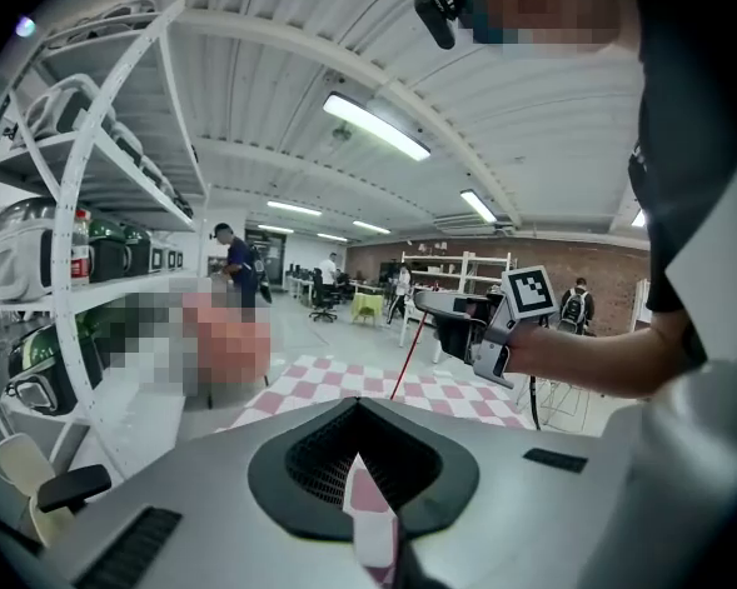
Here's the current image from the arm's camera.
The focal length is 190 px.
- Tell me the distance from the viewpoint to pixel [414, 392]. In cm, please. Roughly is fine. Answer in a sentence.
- In camera coordinates, pixel [414, 392] has a depth of 58 cm.
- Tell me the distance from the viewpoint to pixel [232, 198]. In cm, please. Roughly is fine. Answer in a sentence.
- In camera coordinates, pixel [232, 198] has a depth of 386 cm.
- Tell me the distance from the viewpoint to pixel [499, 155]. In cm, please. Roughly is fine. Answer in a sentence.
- In camera coordinates, pixel [499, 155] has a depth of 188 cm.
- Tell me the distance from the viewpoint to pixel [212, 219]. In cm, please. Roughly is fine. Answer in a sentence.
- In camera coordinates, pixel [212, 219] has a depth of 416 cm.
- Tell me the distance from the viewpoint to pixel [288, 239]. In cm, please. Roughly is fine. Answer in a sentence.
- In camera coordinates, pixel [288, 239] has a depth of 515 cm.
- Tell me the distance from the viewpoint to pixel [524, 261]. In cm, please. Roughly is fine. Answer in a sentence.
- In camera coordinates, pixel [524, 261] has a depth of 350 cm.
